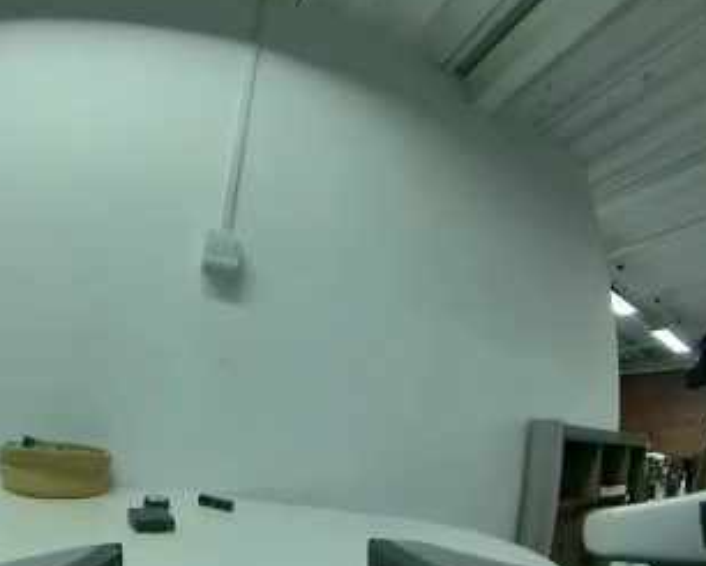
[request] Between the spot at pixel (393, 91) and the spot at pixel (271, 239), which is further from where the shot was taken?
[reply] The spot at pixel (393, 91).
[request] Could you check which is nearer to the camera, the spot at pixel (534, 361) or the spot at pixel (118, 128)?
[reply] The spot at pixel (118, 128).
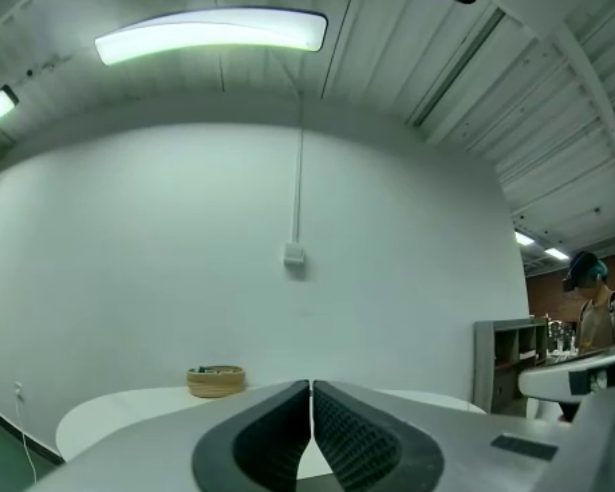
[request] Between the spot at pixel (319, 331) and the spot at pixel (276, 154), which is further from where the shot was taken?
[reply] The spot at pixel (276, 154).
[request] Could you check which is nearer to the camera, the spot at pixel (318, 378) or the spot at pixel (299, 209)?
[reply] The spot at pixel (318, 378).
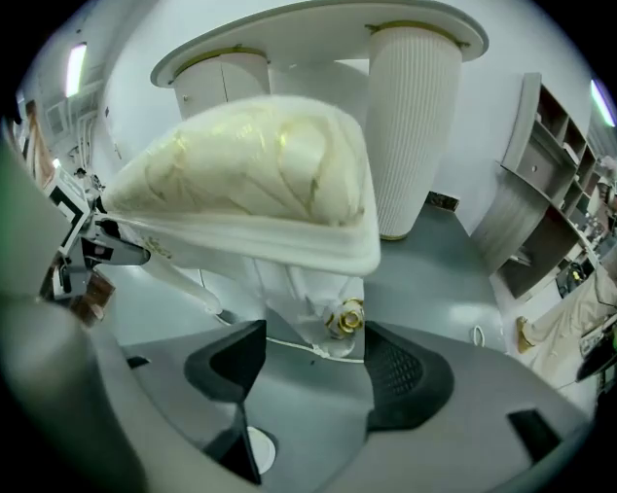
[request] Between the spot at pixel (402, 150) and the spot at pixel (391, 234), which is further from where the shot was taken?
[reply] The spot at pixel (391, 234).
